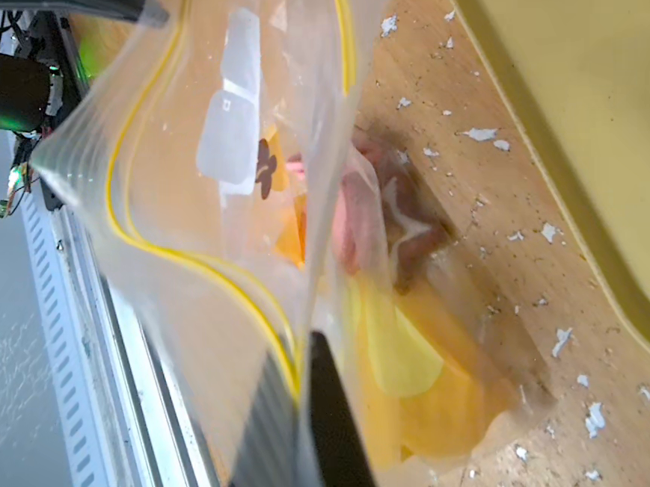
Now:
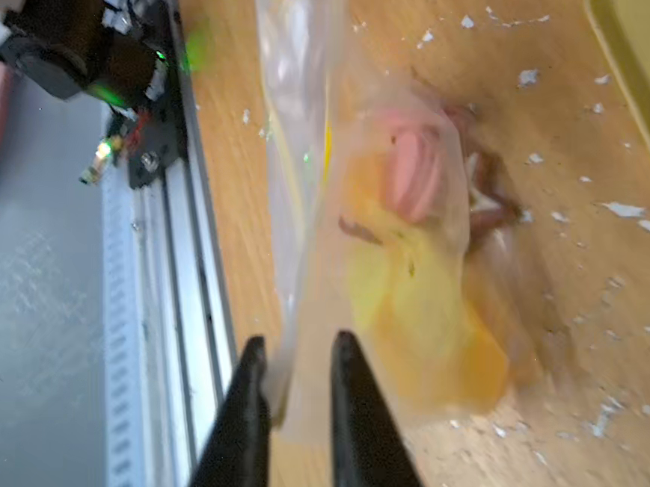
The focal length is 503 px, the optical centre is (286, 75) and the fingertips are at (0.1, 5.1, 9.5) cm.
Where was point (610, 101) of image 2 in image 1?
[458, 35]
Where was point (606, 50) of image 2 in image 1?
out of view
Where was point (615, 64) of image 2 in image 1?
out of view
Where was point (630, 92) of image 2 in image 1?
[468, 22]
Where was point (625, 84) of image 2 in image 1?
[463, 16]
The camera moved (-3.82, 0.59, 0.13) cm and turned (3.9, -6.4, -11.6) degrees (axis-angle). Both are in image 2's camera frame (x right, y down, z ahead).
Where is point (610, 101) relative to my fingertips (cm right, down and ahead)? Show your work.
Match in image 1: (458, 35)
Lens distortion: small
Corrected for the turn = (458, 35) rotated by (-3.9, 6.4, 11.6) degrees = (524, 111)
Shift in x = 524 - 610 = -86 px
Pixels from centre = 524 - 286 = 238 px
Depth = (focal length × move right - pixels from centre × move ahead) / shift = (503 × (-3.82) - 238 × 0.13) / (-86) = (-1921.46 - 30.94) / (-86) = -1952.4 / (-86) = 22.7 cm
Right of the camera = (x - centre x) × depth / focal length = (610 - 286) × 22.7 / 503 = 14.6 cm
Down from the camera = (y - centre y) × depth / focal length = (101 - 75) × 22.7 / 503 = 1.2 cm
Offset = (right, down, depth) - fingertips = (14.6, 1.2, 22.7) - (0.1, 5.1, 9.5) = (14.5, -3.9, 13.2) cm
If I closed now, would that point be between the fingertips? no
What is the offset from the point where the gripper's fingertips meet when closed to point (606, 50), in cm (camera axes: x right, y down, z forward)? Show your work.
Match in image 1: out of view, so can't triangulate
Depth by eye ≈ 22.4 cm
Right of the camera = (x - centre x) × depth / focal length = (606 - 286) × 22.4 / 503 = 14.3 cm
Down from the camera = (y - centre y) × depth / focal length = (50 - 75) × 22.4 / 503 = -1.1 cm
Offset = (right, down, depth) - fingertips = (14.3, -1.1, 22.4) - (0.1, 5.1, 9.5) = (14.2, -6.2, 12.9) cm
If I closed now, would that point be between the fingertips? no
